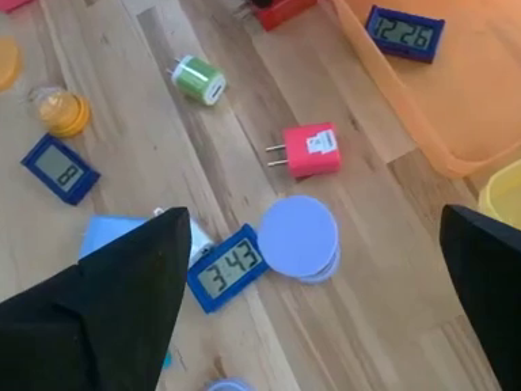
How far are the pincers' tips from the blue clock at (403, 34)?
Approximately 29.5 cm
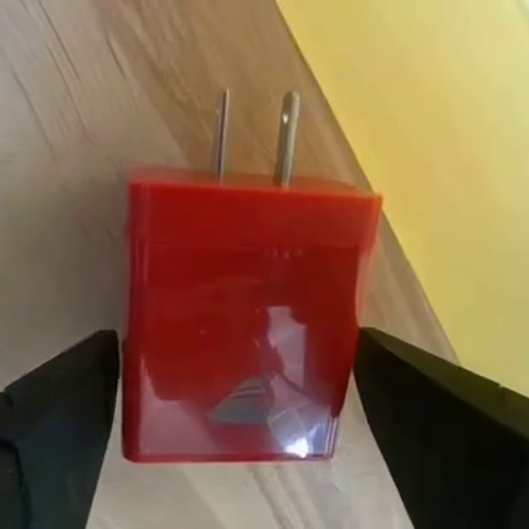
How far are the pincers' tips from the yellow tray at (516, 175)?
Approximately 7.8 cm
